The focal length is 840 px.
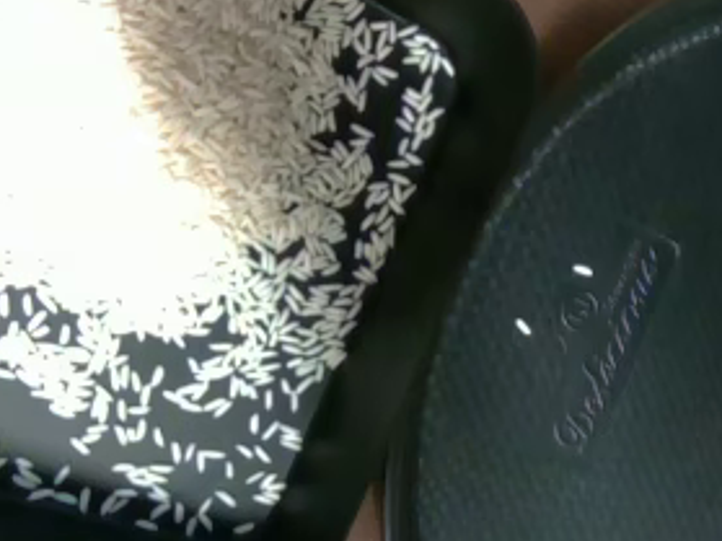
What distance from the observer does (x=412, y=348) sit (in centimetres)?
25.3

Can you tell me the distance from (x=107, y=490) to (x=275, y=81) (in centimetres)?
12.5

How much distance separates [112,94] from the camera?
9.51 inches

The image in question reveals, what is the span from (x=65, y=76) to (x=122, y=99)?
1.4cm

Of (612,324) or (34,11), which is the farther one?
(612,324)

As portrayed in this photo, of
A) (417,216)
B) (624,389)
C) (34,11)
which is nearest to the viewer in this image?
(34,11)

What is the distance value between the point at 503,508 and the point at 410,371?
0.229ft

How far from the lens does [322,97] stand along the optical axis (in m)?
0.25

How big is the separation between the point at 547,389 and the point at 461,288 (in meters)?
0.05

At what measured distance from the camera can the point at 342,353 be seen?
265mm

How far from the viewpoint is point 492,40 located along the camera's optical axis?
0.25 meters

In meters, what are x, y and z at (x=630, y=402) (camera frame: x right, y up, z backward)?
(0.096, -0.047, -0.290)

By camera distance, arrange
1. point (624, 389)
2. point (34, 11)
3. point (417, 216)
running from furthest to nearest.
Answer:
point (624, 389) → point (417, 216) → point (34, 11)

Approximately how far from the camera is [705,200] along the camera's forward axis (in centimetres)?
28.7

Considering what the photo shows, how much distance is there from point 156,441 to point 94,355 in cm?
3.0

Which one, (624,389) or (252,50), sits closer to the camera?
(252,50)

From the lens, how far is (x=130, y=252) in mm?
247

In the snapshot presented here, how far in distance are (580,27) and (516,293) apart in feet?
0.29

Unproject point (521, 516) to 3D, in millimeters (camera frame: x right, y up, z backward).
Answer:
(56, -86, -285)

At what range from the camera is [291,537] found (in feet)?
0.85

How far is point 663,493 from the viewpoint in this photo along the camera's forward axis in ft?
0.98

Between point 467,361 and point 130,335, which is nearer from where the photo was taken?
point 130,335

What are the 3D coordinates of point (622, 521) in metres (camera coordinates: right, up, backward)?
(0.096, -0.093, -0.295)
